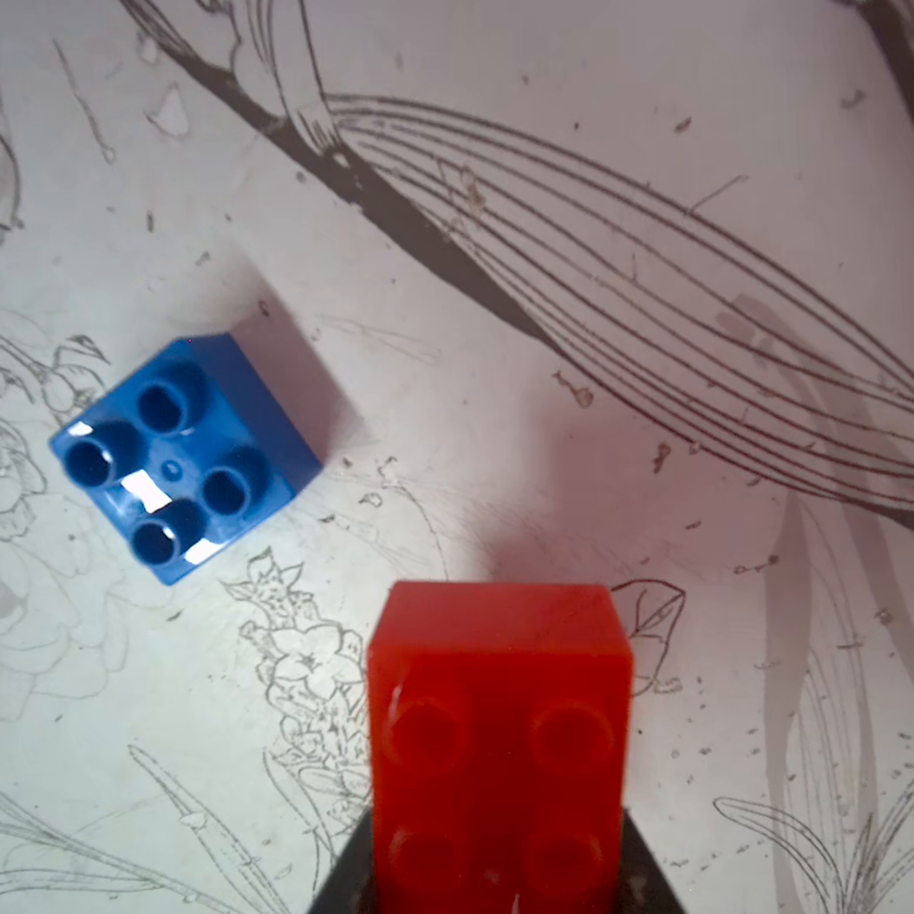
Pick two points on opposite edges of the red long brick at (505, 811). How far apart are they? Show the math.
Physical size ~ 3.0 cm
Opposite edges: (373, 811), (622, 811)
Size in the image = 622 - 373 = 249 px
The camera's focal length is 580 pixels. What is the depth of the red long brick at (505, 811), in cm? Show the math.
Depth = focal length * physical size / size in the image = 580 * 3.0 / 249 = 7.0 cm
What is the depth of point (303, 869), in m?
0.154
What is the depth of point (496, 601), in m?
0.080
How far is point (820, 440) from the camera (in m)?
0.123
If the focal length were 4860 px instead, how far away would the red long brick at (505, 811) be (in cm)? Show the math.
Depth = focal length * physical size / size in the image = 4860 * 3.0 / 249 = 58.6 cm
